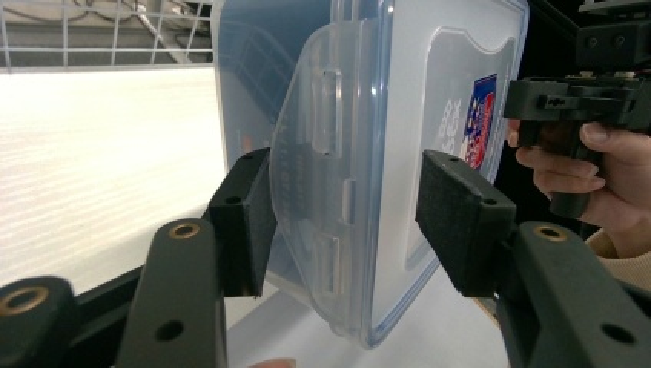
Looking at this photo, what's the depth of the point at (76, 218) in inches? 12.5 in.
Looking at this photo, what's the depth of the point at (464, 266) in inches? 3.3 in.
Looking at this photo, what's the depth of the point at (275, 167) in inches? 4.5 in.
